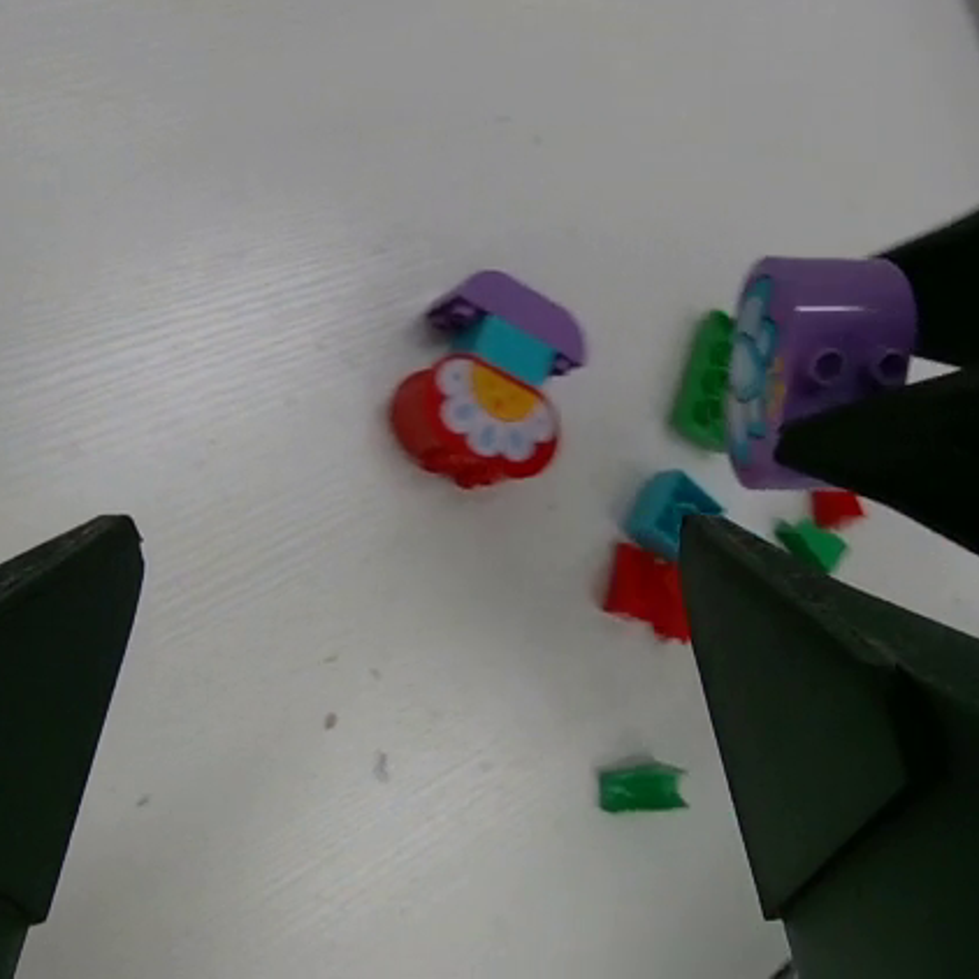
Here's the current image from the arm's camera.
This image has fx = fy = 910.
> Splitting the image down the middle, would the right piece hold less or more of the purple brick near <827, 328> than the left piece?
more
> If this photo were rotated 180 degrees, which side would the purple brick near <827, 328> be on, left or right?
left
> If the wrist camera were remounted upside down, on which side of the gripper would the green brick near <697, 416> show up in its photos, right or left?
left
